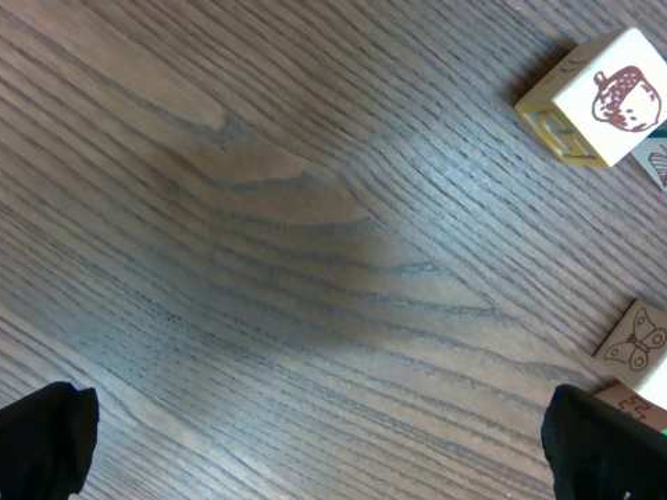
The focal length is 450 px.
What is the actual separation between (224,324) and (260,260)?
3.2 cm

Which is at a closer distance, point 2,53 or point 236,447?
point 2,53

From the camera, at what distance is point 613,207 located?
184 millimetres

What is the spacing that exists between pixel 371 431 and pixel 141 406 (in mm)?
104

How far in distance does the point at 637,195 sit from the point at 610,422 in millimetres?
138

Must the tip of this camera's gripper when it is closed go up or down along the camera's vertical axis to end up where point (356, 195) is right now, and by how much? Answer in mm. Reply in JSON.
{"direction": "up", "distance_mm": 56}

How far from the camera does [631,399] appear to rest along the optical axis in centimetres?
18.7

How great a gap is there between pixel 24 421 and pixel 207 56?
138 mm

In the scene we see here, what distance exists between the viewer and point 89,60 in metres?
0.163

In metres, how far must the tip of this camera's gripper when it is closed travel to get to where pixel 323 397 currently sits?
0.108

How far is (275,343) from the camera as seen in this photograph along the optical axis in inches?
7.54

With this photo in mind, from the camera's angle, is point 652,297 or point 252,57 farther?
point 652,297

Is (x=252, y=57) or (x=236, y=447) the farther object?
(x=236, y=447)

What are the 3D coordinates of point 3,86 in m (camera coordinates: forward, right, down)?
(0.164, -0.127, -0.063)

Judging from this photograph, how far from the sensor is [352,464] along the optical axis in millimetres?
206

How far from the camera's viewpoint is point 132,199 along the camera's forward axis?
0.175m

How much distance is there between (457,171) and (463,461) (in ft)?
0.429

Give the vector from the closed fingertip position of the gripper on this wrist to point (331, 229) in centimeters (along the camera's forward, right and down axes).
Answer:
(8.7, 0.6, -4.2)

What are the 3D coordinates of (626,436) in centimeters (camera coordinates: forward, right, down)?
(7.4, 4.6, 3.0)

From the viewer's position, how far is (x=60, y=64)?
0.163m

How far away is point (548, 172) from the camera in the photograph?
0.591 ft

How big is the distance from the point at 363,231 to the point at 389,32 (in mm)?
74

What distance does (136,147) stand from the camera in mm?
171

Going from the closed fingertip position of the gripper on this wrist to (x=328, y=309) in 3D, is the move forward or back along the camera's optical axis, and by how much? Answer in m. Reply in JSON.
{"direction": "forward", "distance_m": 0.094}

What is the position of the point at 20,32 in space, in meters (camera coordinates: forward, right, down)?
(0.160, -0.117, -0.081)
